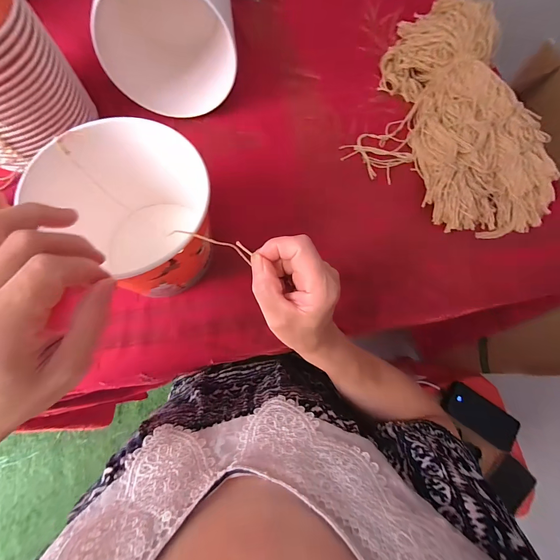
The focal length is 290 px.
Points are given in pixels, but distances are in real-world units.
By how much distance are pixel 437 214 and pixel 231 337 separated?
329 millimetres

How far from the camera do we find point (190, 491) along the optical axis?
0.22 m

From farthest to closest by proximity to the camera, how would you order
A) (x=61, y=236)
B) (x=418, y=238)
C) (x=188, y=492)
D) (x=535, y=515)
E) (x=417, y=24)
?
(x=535, y=515) > (x=417, y=24) > (x=418, y=238) > (x=188, y=492) > (x=61, y=236)

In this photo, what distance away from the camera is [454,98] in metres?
0.43

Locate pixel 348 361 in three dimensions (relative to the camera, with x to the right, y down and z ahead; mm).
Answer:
(70, 82, 298)

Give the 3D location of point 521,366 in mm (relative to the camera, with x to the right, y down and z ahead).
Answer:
(600, 214, 726)

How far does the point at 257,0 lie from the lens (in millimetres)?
530

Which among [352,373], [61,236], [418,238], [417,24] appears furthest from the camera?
[417,24]

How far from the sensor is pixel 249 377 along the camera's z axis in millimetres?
428

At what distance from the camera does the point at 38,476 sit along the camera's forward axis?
1.04 metres

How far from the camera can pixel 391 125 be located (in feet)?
1.53

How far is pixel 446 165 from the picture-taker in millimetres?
403

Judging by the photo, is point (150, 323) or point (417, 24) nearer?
point (150, 323)

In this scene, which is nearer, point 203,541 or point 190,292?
point 203,541

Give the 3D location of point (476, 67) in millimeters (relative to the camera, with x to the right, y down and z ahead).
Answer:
(284, -307, 424)

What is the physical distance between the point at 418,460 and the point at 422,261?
252mm

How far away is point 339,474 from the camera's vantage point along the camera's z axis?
22.7 centimetres

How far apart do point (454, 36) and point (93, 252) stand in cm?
56.7

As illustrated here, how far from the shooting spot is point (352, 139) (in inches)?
18.05

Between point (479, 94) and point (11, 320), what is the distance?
0.57 metres

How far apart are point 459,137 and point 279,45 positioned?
1.094 feet

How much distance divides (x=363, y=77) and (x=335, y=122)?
101 millimetres

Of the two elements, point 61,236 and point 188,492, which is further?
point 188,492
